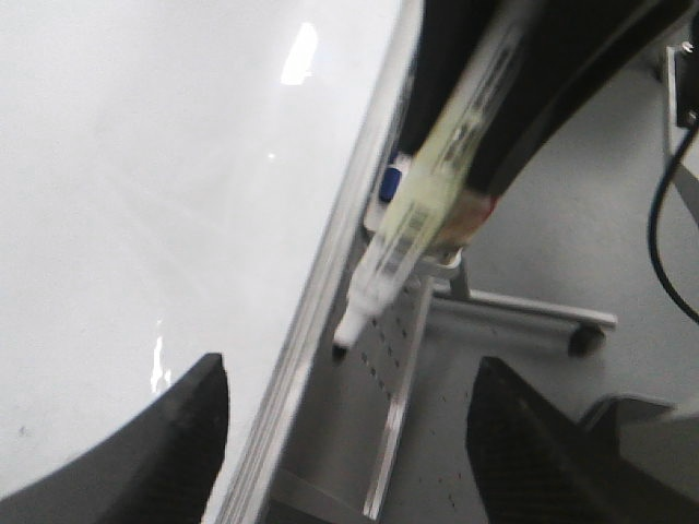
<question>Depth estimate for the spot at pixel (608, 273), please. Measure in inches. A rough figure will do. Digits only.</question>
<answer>50</answer>
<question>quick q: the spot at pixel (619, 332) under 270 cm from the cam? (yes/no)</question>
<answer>yes</answer>
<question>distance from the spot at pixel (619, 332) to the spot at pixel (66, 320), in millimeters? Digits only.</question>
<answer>1224</answer>
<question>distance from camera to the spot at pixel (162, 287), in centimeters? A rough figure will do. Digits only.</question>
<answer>26</answer>
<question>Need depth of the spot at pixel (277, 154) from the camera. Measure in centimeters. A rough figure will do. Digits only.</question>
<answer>31</answer>
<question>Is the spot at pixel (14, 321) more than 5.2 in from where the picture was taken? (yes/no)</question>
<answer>yes</answer>
